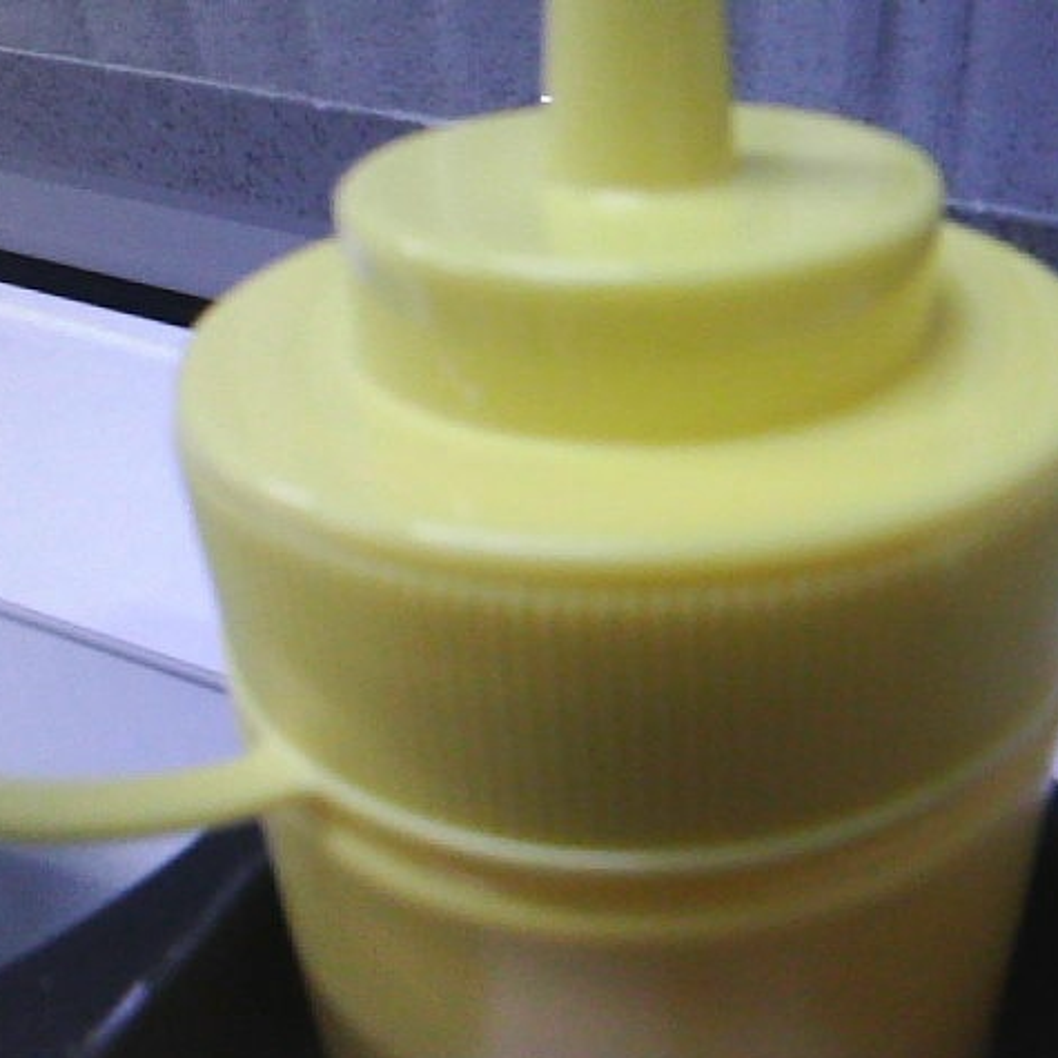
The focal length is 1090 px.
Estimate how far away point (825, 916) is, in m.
0.065
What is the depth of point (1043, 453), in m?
0.063
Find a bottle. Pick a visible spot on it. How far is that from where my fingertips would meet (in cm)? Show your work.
Where the fingertips would meet: at (682, 809), depth ≈ 11.7 cm
Bottle: at (651, 555), depth ≈ 5.2 cm
Ahead = object depth - fingertip depth = 5.2 - 11.7 = -6.5 cm
Right of the fingertips ≈ -0.3 cm
Down from the fingertips ≈ -3.0 cm
Total distance = sqrt(ahead^2 + right^2 + down^2) = sqrt((-6.5)^2 + (-0.3)^2 + (-3.0)^2) = 7.2 cm
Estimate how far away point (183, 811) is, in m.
0.071
